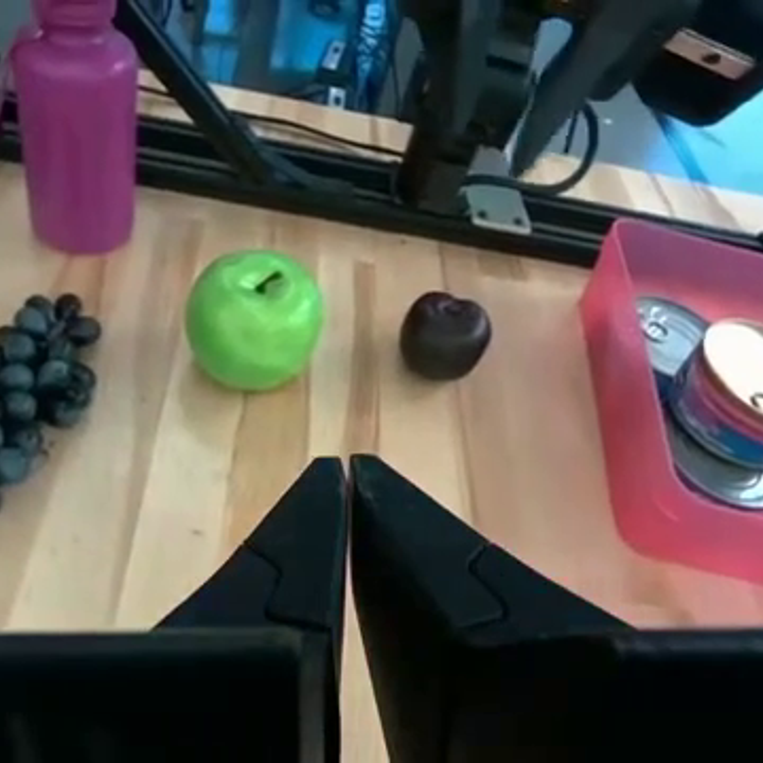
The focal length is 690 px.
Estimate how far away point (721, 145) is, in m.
2.902
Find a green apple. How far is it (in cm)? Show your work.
Location: (253, 318)
Edges: (254, 251), (254, 391)
Size in the image = 391 - 251 = 140 px
Real size ≈ 8.0 cm
Depth = focal length * real size / size in the image = 690 * 8.0 / 140 = 39.4 cm
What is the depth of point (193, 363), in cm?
43.1
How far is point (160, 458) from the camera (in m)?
0.382
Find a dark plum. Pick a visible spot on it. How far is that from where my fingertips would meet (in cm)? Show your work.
Where the fingertips would meet: pixel (359, 493), depth ≈ 10.9 cm
Dark plum: pixel (444, 335), depth ≈ 42.8 cm
Ahead = object depth - fingertip depth = 42.8 - 10.9 = 31.9 cm
Right of the fingertips ≈ 8.3 cm
Down from the fingertips ≈ -4.3 cm
Total distance = sqrt(ahead^2 + right^2 + down^2) = sqrt(31.9^2 + 8.3^2 + (-4.3)^2) = 33.2 cm
